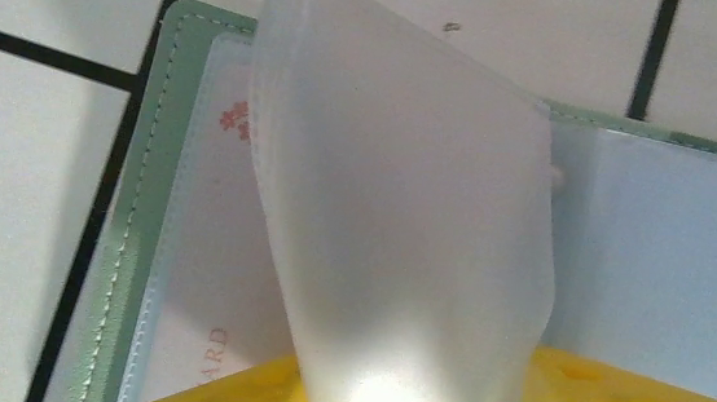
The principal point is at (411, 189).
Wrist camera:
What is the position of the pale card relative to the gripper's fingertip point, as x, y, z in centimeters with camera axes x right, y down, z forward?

-4.7, -1.0, 1.2

